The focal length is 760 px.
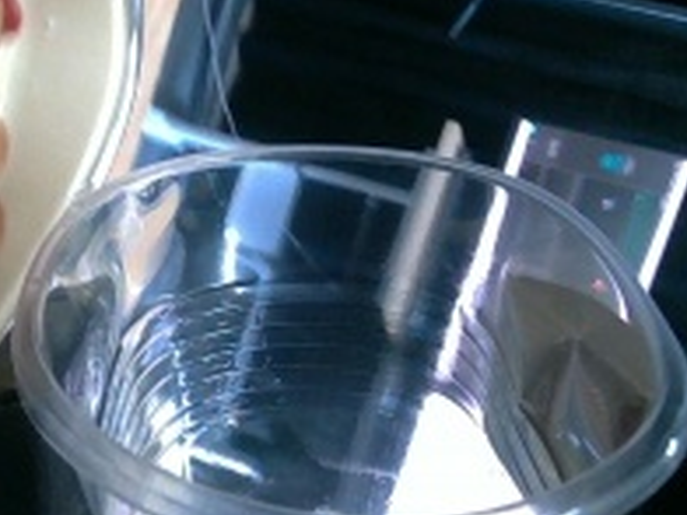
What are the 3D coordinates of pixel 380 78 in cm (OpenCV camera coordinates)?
(8.9, -47.7, 210.9)

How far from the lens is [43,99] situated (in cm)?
17.7

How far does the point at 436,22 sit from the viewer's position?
208.2 cm

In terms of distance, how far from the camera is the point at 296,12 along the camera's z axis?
2.145 m

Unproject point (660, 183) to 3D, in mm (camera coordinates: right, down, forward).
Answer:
(647, -150, 1705)

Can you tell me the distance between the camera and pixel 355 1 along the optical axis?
211.1 centimetres

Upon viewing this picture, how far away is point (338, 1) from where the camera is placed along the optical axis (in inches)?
83.50

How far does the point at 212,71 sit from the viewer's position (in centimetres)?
210.6

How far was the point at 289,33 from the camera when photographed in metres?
2.151

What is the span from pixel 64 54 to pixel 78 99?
11 millimetres

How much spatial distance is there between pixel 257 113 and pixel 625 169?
0.978 meters

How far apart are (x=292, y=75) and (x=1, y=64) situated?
2.038 m

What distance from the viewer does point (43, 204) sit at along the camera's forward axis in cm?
17.5

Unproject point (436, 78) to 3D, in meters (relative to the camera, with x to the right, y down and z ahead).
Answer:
(0.232, -0.466, 2.084)

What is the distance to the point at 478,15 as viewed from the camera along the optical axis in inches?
81.00

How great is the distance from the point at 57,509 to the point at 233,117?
218.2cm
